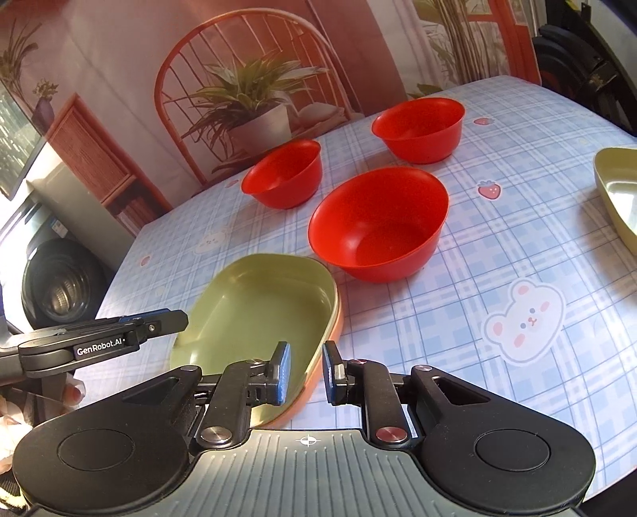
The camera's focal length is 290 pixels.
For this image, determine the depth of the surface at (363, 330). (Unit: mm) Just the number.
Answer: 228
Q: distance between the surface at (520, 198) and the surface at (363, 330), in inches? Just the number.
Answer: 7.8
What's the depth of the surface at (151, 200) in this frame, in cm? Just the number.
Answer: 72.4
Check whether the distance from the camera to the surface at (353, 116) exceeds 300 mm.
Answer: Yes
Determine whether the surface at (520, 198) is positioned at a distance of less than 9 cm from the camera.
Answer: No
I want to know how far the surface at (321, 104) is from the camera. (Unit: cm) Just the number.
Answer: 57.9
